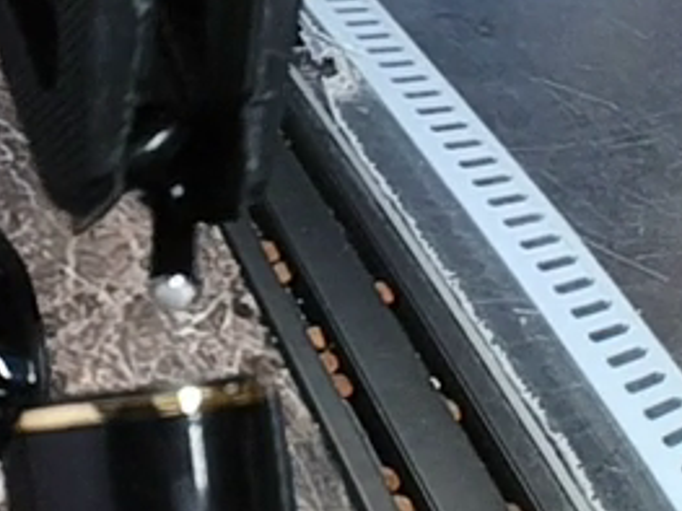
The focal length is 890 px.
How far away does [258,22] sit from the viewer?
0.114 meters

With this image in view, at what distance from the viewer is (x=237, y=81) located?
114 mm

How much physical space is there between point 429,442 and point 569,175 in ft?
0.484

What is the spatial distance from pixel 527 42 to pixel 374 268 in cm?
18.1

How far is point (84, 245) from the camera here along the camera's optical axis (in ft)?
0.874

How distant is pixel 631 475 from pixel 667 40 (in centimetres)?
29.5

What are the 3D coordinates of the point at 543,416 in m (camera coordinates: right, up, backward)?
(0.061, -0.048, -0.259)

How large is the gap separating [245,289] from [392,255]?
0.179 feet

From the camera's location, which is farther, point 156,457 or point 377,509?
point 377,509

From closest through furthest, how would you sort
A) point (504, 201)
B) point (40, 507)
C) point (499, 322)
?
point (40, 507), point (499, 322), point (504, 201)

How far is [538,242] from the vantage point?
31.7cm

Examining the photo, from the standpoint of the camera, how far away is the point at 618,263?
320mm

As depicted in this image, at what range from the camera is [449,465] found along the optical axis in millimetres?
245

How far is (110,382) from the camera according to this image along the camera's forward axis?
0.771 ft

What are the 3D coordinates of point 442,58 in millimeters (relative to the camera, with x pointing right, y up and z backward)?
(46, 87, -392)

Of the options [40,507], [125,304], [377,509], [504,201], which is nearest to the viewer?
[40,507]

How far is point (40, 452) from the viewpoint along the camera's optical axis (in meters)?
0.056

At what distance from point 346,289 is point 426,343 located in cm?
3.1

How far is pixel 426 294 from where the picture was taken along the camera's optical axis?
28.9cm

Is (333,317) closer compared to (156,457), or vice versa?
(156,457)

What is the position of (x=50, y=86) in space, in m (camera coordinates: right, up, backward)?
(-0.039, 0.022, -0.114)

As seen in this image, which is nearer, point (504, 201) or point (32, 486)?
point (32, 486)

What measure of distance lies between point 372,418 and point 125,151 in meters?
0.164
